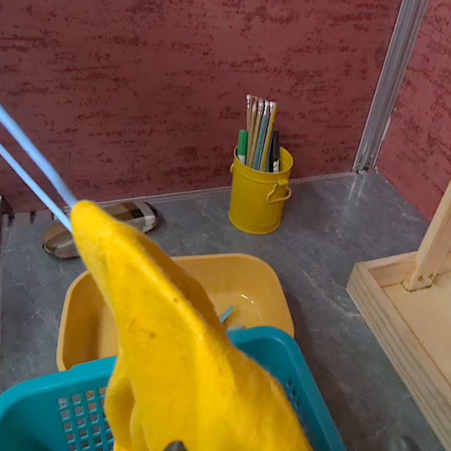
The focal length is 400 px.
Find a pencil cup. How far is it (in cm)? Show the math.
Location: (262, 191)
Opposite edges: (231, 188), (291, 192)
Size in pixels = sqrt((291 - 231)**2 + (192 - 188)**2) = 60 px
True size ~ 9.6 cm
Distance from the camera = focal length * true size / size in pixels = 400 * 9.6 / 60 = 64.0 cm
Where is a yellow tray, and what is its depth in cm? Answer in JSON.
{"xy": [238, 280], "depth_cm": 54.9}
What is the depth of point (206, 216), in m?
0.689
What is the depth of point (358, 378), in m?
0.506
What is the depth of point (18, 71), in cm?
56.0
